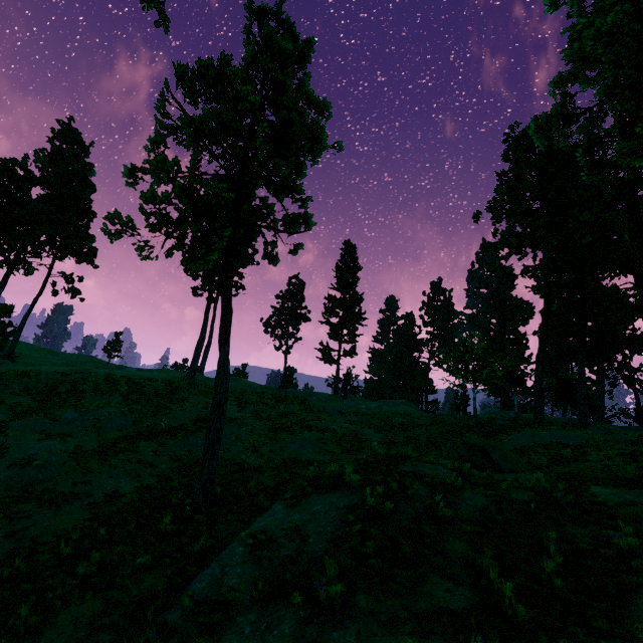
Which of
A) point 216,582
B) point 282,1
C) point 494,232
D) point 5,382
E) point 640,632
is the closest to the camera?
point 640,632

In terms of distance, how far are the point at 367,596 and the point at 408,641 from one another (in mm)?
904

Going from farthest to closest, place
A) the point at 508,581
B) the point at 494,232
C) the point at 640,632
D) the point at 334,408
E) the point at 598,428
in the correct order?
the point at 494,232 → the point at 334,408 → the point at 598,428 → the point at 508,581 → the point at 640,632

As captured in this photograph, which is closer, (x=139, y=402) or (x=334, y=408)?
(x=139, y=402)

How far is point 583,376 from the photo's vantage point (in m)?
26.0

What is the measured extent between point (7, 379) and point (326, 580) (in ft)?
107

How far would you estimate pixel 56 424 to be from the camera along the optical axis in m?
19.0

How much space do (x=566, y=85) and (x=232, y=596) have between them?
19.1 meters

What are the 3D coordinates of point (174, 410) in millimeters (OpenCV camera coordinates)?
(-11095, 6702, 24234)

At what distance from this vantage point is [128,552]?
8.88 meters

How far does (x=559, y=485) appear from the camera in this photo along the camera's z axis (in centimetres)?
841

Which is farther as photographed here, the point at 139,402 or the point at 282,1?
the point at 139,402

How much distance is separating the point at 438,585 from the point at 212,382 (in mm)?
36653

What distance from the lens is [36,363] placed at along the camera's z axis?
35.5 meters

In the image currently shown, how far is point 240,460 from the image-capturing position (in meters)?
17.5

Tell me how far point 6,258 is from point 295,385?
148 feet

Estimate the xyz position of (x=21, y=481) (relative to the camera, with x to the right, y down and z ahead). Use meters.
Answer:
(-11.97, 6.39, 12.83)

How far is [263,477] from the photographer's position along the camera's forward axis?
14.7 m

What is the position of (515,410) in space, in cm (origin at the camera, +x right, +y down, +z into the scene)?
(1761, 805, 2912)

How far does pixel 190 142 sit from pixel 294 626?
570 inches

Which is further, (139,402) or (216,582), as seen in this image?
(139,402)

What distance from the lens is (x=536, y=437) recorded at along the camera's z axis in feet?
66.8

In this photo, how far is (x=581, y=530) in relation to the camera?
7.14 metres
